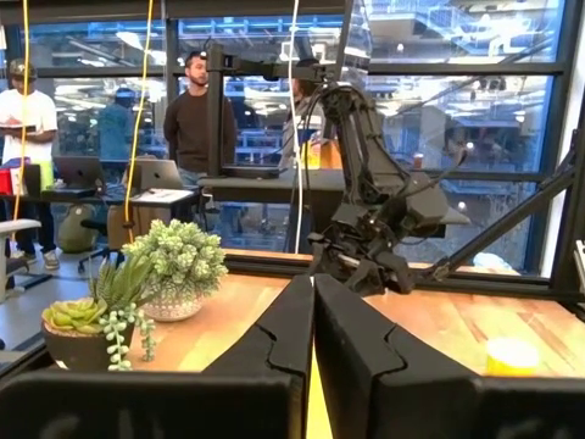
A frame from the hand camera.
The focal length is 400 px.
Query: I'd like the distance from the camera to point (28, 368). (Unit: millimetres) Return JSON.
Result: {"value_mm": 415}
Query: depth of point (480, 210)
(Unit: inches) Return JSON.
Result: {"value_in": 124.3}
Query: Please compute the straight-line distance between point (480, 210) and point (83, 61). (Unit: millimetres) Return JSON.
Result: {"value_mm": 3399}
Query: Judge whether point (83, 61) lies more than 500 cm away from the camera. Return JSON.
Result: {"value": false}
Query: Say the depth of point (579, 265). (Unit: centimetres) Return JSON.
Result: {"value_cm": 68.0}
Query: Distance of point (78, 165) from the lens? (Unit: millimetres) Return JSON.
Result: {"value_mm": 2317}
